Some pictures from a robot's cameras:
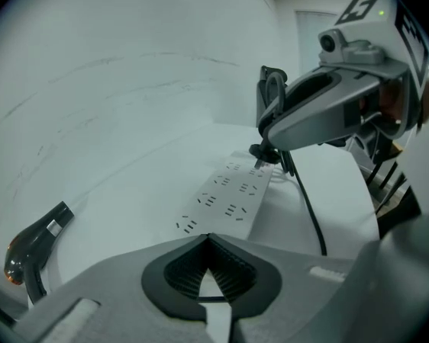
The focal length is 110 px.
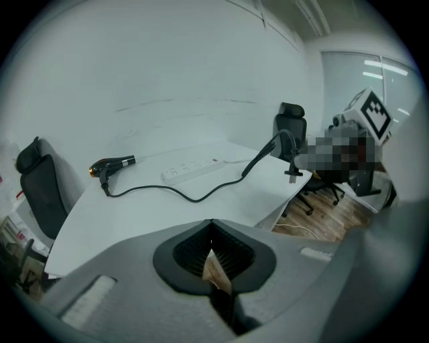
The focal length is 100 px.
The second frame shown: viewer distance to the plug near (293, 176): 6.0 inches
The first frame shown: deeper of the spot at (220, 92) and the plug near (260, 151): The spot at (220, 92)
